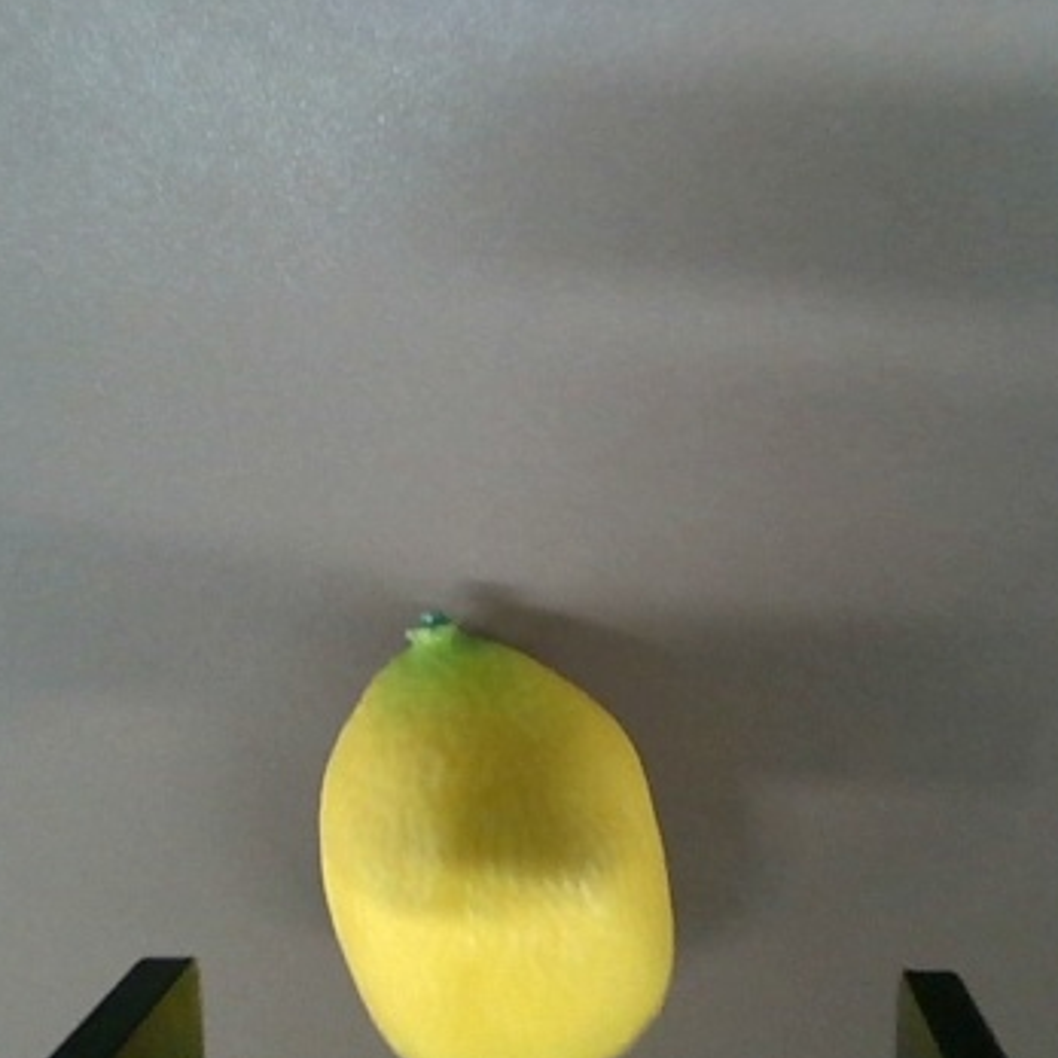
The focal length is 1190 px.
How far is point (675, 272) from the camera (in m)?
0.21
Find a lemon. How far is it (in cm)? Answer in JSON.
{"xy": [498, 885], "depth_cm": 19.5}
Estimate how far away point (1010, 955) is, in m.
0.27
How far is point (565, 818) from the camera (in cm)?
20.0
